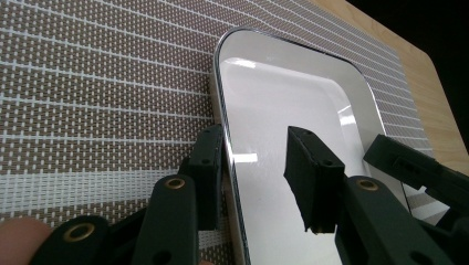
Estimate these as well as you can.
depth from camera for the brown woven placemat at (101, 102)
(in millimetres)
95 mm
